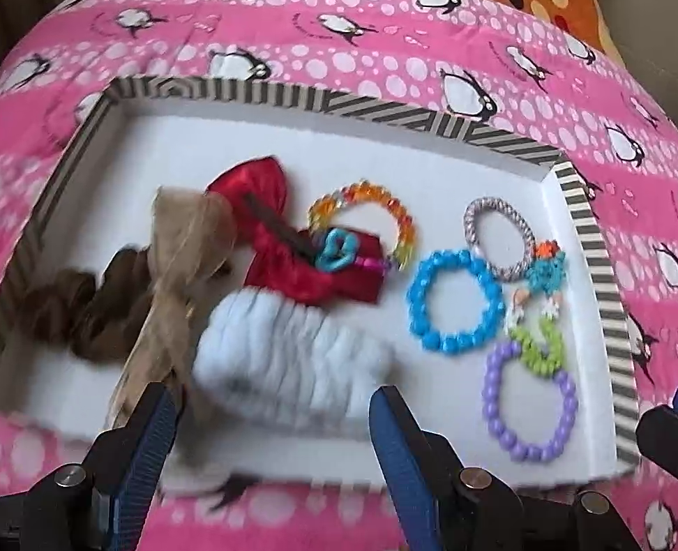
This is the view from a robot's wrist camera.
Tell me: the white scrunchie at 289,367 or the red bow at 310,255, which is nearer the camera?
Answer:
The white scrunchie
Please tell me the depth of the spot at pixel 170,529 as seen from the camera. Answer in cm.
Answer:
15.1 centimeters
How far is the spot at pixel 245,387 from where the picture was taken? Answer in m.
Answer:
0.160 meters
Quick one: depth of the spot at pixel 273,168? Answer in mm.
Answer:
243 millimeters
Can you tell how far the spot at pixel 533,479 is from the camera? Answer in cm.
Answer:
19.1 centimeters
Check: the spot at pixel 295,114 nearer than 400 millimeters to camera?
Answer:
Yes
